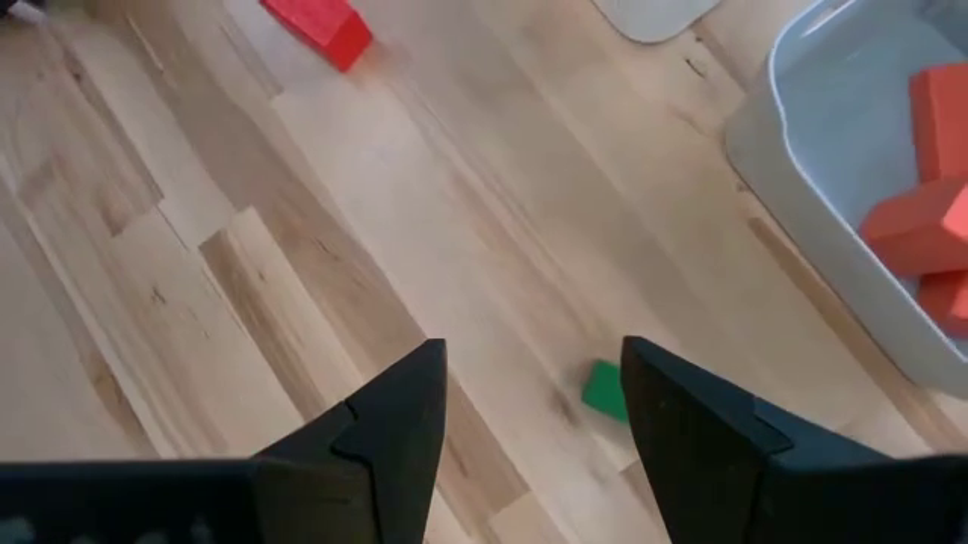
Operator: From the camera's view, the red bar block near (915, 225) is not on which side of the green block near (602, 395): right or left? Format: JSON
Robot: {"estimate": "left"}
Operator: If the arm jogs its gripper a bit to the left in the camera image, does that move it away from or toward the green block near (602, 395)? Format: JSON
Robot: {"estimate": "away from"}
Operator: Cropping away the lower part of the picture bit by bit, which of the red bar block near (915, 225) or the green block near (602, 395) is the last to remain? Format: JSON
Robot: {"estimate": "the red bar block"}
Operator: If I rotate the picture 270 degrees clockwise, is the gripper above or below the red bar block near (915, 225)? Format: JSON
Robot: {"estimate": "below"}
